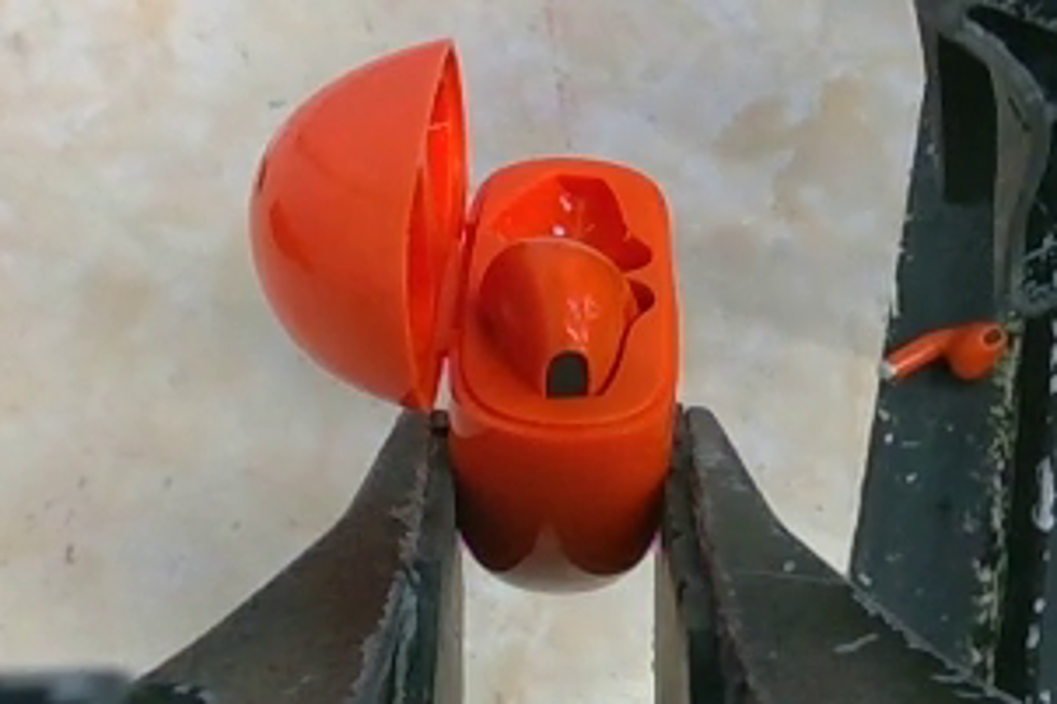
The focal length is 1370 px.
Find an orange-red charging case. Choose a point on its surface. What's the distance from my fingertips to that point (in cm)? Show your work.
Where the fingertips would meet: pixel (572, 444), depth ≈ 14.9 cm
Orange-red charging case: pixel (533, 299), depth ≈ 11.7 cm
Forward = object depth - fingertip depth = 11.7 - 14.9 = -3.2 cm
Right of the fingertips ≈ -0.4 cm
Down from the fingertips ≈ -1.6 cm
Distance = sqrt(forward^2 + right^2 + down^2) = sqrt((-3.2)^2 + (-0.4)^2 + (-1.6)^2) = 3.6 cm
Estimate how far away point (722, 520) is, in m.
0.108
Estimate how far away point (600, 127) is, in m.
0.344
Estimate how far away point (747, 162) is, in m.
0.348
